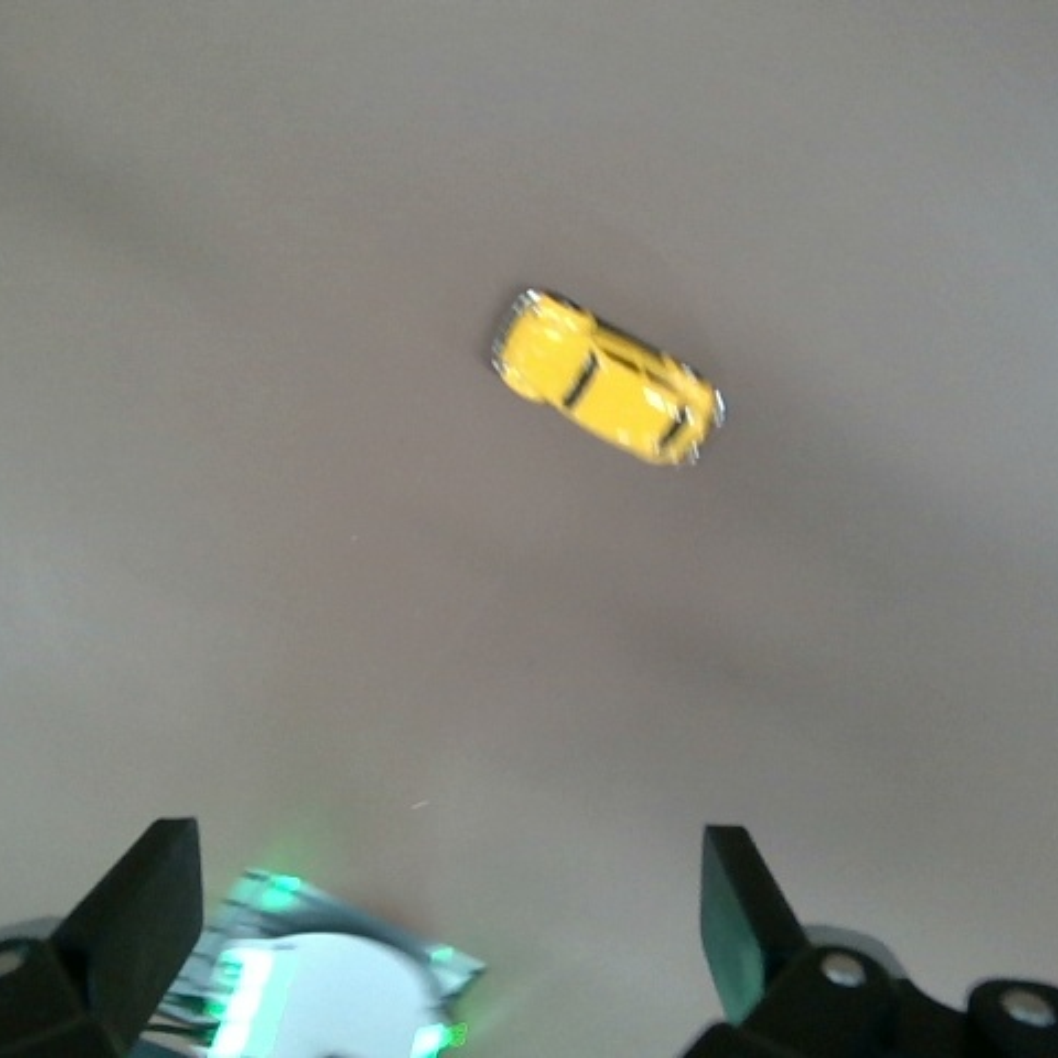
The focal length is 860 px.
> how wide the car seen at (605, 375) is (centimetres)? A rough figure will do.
5 cm
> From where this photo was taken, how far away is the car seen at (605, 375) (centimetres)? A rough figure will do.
38 cm
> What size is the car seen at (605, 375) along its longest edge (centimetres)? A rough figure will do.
11 cm
